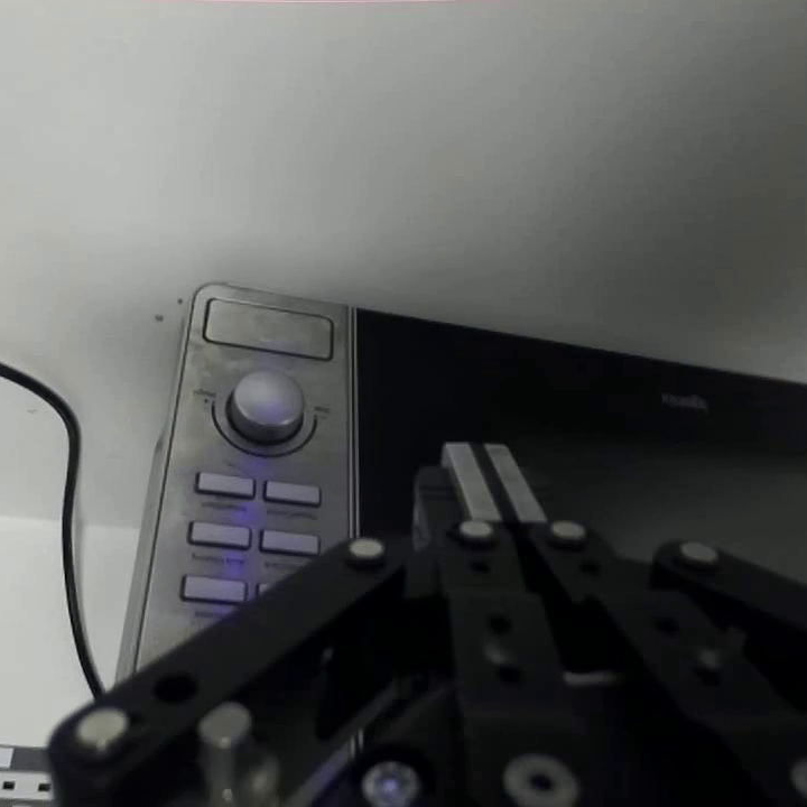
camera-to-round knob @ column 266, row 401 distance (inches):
12
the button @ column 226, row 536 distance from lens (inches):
11
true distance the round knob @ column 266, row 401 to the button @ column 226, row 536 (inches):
2
